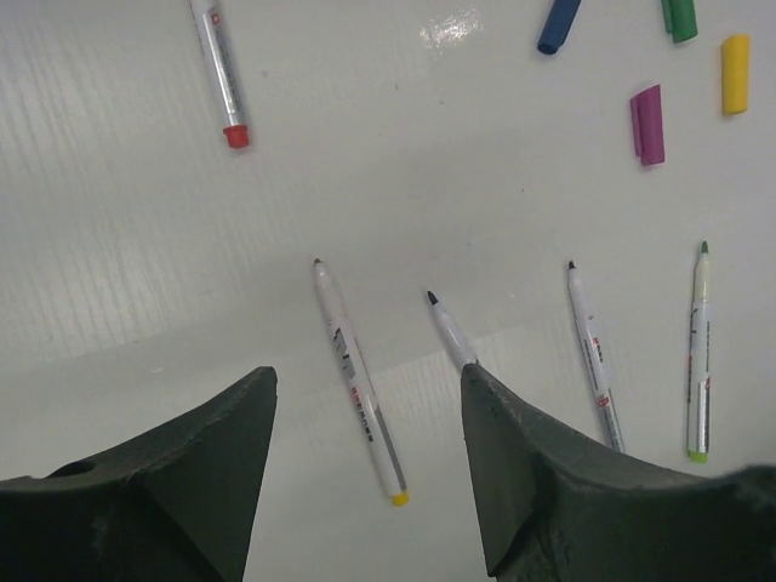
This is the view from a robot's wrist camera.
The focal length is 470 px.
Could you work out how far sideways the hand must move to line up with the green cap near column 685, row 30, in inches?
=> Right by 6.6 in
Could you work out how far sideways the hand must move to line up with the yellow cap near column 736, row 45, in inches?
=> Right by 8.0 in
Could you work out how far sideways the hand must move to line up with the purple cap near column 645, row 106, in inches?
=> Right by 5.7 in
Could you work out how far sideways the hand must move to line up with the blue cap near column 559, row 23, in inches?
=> Right by 3.6 in
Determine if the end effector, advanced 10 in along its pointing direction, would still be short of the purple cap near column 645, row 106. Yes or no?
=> No
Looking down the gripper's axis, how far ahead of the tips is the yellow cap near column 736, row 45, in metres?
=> 0.199 m
